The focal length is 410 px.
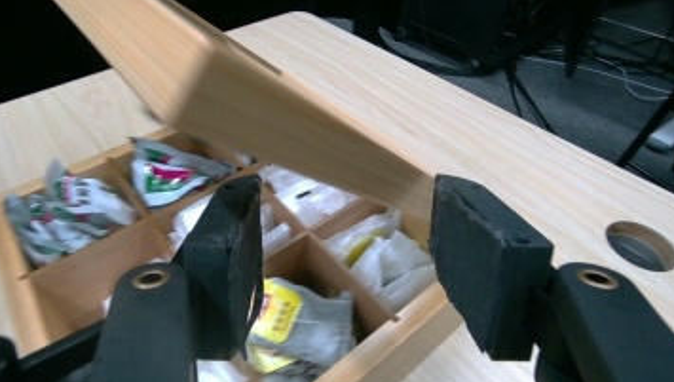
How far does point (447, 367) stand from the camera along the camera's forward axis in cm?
26.7

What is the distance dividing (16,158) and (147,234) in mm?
248

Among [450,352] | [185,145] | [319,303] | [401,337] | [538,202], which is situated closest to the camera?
[401,337]

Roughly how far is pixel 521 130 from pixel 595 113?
1.422 metres

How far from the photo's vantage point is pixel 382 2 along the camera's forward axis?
5.528 feet

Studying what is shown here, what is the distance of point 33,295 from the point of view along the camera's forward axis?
0.204m

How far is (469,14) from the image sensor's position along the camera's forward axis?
1.629 meters

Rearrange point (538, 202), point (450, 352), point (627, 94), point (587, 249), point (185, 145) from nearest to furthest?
point (450, 352), point (185, 145), point (587, 249), point (538, 202), point (627, 94)

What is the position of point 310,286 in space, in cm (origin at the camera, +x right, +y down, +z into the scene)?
(-1.7, 5.9, 25.7)

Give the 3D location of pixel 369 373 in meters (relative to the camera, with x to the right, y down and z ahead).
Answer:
(0.014, 0.082, 0.190)

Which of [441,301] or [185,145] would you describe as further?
[185,145]

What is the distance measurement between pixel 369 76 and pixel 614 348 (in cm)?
48.7

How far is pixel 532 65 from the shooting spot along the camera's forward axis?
1.867 m

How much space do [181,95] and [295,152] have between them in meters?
0.025

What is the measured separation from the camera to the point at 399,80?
0.513 meters

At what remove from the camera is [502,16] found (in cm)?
157.3

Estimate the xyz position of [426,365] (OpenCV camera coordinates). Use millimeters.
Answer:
(56, 110, 267)

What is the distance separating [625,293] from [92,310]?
0.280 metres

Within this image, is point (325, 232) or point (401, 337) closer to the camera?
point (401, 337)

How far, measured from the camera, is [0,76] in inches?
27.55

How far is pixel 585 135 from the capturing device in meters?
1.511

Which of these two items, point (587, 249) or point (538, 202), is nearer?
point (587, 249)

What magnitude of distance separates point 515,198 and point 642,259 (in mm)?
102
